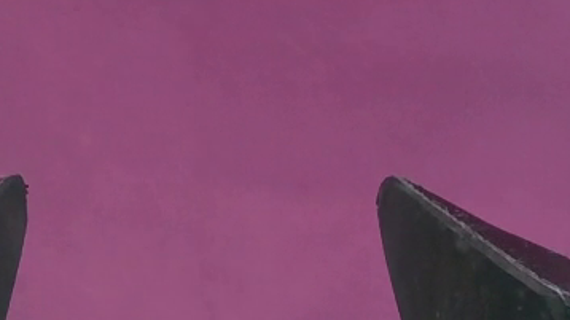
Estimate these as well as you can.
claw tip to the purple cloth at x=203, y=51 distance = 14.9 centimetres
